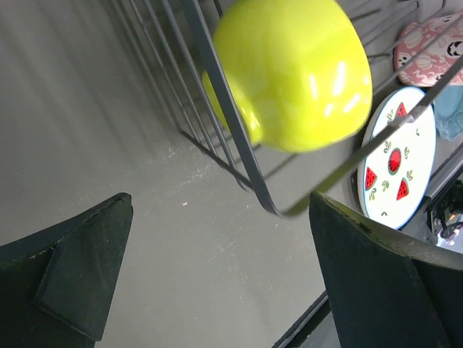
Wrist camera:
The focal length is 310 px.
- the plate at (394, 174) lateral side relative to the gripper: right
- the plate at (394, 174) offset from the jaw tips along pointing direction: 19.6 cm
